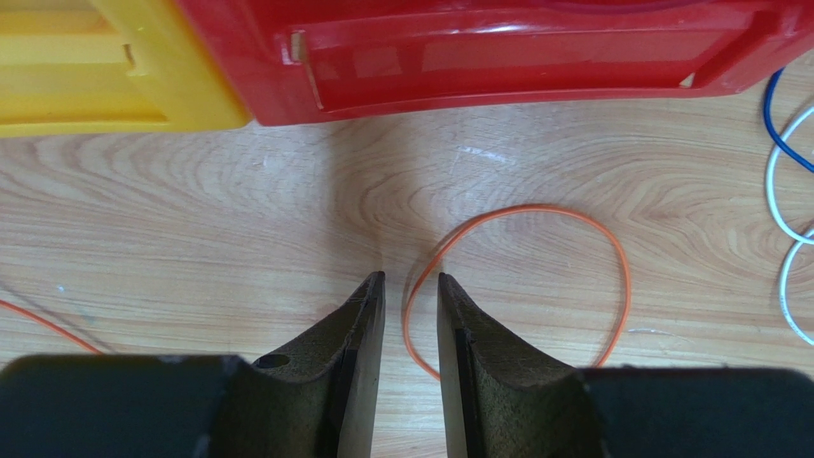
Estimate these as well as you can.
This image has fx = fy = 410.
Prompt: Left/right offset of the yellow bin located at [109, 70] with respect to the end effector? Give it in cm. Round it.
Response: left by 6 cm

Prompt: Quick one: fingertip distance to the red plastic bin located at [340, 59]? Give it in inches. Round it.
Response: ~3 in

